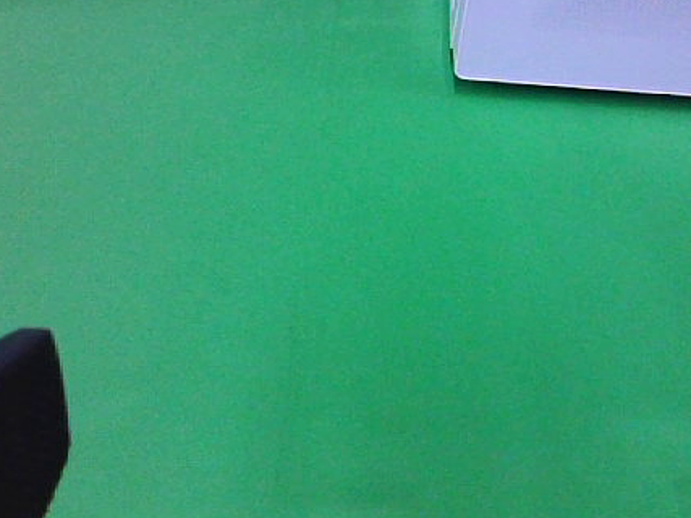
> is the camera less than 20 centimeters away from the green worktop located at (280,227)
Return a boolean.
False
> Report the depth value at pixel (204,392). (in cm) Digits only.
41
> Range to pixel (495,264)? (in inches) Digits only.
18
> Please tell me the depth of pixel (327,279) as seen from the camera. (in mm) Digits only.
447
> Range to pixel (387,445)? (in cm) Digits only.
39
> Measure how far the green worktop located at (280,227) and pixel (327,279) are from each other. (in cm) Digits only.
5
